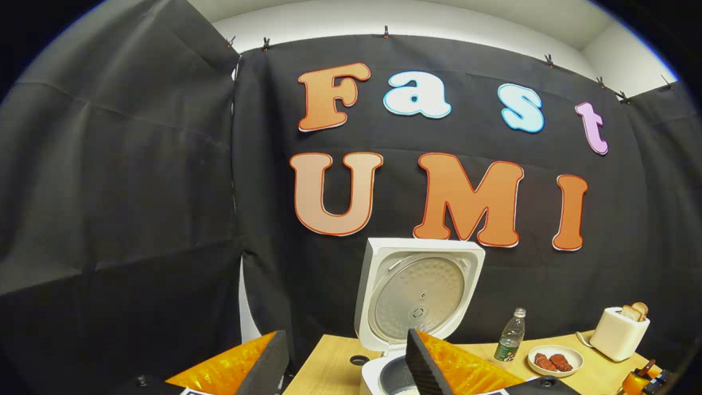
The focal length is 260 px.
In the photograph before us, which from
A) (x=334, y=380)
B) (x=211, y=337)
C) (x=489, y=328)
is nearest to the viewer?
(x=334, y=380)

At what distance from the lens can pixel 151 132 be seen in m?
0.479

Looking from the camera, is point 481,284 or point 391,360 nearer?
point 391,360

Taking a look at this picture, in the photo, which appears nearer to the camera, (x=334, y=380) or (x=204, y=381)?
(x=204, y=381)

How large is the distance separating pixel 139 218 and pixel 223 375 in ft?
1.791

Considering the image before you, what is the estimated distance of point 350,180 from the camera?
2.616 feet

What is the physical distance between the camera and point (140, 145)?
441mm

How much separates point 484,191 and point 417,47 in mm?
679

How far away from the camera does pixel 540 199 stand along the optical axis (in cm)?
66.4

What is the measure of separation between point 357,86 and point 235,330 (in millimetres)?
1085

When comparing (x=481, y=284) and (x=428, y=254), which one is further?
(x=481, y=284)

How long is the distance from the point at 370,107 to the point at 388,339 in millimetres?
764

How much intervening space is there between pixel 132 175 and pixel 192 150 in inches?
10.08

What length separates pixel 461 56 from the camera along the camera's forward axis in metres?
0.776

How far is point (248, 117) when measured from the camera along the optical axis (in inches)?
35.13

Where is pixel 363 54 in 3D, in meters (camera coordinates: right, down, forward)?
(0.053, -0.641, 0.847)

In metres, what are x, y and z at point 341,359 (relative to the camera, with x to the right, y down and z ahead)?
(-0.024, 0.505, 0.567)

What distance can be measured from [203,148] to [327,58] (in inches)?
23.98

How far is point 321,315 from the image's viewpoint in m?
0.823

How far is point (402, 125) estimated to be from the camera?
781 mm

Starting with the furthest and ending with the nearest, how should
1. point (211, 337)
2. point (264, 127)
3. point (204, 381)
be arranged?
point (264, 127) > point (211, 337) > point (204, 381)

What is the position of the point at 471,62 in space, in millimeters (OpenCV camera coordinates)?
(456, -607, 765)

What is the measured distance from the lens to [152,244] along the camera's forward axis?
17.65 inches
